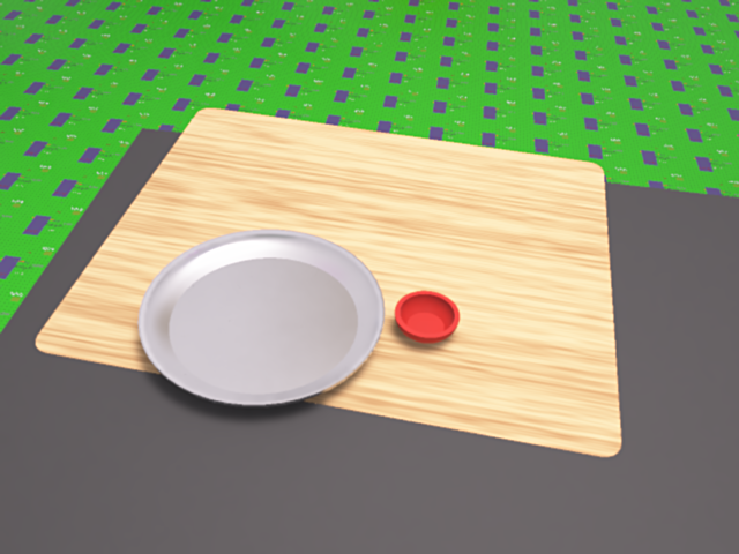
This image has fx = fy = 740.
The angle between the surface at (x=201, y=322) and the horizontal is 0 deg.
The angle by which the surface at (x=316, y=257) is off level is 22 deg.
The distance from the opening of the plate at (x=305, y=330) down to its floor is 16 millimeters.
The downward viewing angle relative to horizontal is 43 deg.
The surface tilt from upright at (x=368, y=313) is 66 deg.
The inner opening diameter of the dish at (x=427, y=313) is 46 millimeters.
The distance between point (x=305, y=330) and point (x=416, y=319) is 95 millimeters.
